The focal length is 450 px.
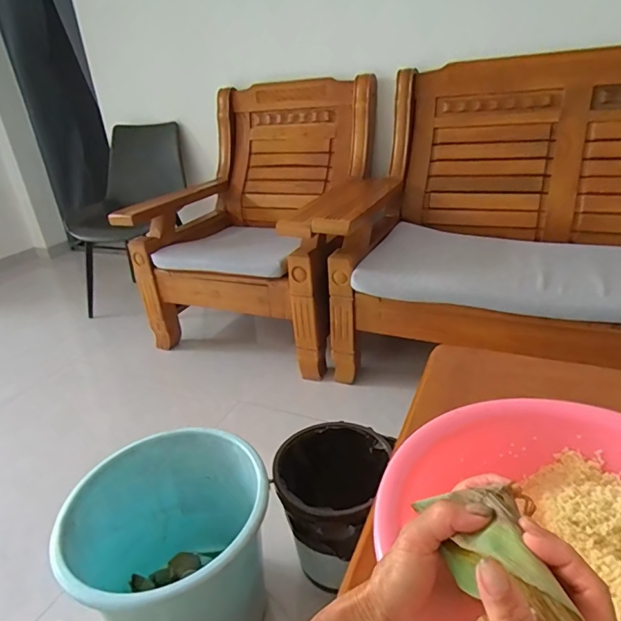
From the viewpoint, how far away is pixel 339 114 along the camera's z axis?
5.486 feet

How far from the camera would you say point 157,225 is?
5.345ft

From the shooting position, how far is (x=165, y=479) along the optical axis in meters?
0.91

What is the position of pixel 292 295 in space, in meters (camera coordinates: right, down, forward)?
(-0.057, -0.047, 1.398)

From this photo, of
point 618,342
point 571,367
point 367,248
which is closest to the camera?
point 571,367

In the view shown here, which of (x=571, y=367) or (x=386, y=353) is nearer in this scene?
(x=571, y=367)

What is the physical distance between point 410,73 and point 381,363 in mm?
1004

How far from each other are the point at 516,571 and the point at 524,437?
0.989ft

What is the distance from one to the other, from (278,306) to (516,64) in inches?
43.00

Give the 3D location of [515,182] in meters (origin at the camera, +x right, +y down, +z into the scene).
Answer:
(0.684, -0.428, 1.489)

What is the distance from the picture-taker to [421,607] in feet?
0.97

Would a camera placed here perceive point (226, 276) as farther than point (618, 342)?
Yes

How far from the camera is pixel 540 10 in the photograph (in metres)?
2.04

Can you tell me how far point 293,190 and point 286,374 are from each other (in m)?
0.73

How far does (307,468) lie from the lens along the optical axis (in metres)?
0.91

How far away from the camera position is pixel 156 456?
0.89m

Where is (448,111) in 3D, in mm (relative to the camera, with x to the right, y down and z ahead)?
(475, -687, 1540)

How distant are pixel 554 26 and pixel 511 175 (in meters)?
1.15

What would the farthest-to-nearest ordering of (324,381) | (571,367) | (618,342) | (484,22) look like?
(484,22), (324,381), (618,342), (571,367)

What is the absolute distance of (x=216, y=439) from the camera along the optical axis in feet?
2.91

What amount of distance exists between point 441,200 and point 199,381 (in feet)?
3.65

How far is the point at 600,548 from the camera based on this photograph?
41.2 centimetres

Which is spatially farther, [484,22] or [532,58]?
[484,22]
